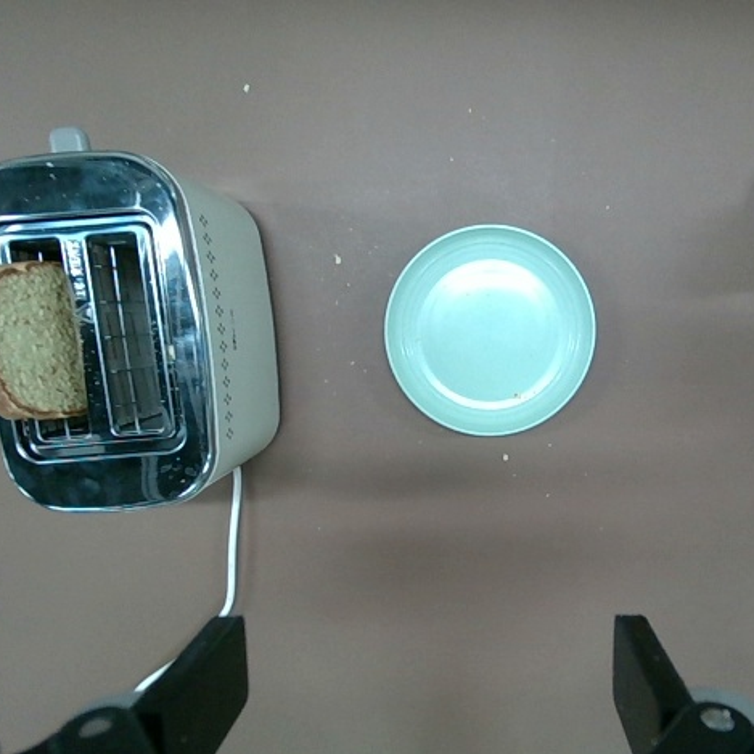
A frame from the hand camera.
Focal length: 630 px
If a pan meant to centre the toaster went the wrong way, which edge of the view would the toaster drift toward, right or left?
Left.
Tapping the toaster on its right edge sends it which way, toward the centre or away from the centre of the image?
Away from the centre.
